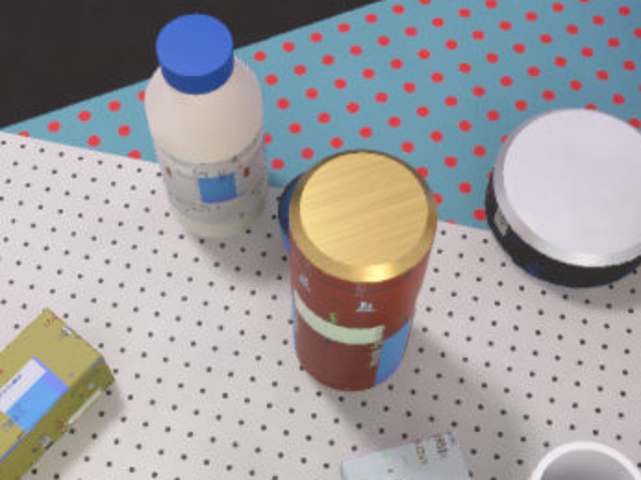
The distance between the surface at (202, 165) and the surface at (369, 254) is 11.5 cm.
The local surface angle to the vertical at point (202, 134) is 26°.
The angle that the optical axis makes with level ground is 64°.
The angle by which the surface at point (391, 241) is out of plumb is 90°.
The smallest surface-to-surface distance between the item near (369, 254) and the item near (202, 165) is 4.9 cm.
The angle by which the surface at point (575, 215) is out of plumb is 90°.
